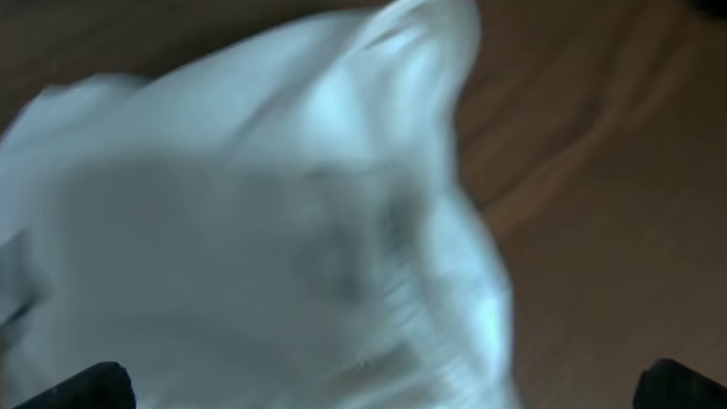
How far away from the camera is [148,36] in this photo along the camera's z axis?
26.6 cm

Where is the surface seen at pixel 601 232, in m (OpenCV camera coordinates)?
(0.114, 0.013, 0.249)

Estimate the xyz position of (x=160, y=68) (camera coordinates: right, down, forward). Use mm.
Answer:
(-98, -66, 262)

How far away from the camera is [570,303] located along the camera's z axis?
0.782 feet

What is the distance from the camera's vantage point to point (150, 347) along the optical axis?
0.685 feet

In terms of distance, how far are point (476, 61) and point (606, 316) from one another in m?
0.14

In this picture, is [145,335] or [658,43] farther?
[658,43]

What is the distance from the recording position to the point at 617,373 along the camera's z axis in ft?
0.76

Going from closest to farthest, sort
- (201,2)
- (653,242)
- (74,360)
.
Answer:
(74,360) < (653,242) < (201,2)

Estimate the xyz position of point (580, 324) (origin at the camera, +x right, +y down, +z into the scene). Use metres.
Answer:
(0.098, 0.054, 0.236)

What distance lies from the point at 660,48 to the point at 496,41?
0.303 feet

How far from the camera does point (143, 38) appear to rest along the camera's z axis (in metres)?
0.27

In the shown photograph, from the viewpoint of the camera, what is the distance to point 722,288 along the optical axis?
0.24 m

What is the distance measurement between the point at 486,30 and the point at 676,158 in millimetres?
118

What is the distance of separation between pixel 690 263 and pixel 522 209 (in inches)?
3.34

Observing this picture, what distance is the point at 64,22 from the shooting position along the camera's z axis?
26.6 centimetres

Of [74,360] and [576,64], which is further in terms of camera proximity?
[576,64]

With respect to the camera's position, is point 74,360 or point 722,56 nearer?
point 74,360

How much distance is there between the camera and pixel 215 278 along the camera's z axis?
217mm

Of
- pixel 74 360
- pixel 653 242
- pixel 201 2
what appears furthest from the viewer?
pixel 201 2

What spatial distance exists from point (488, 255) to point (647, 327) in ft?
0.26

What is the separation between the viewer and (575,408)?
22.5 cm

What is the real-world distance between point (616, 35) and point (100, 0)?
27.0 centimetres
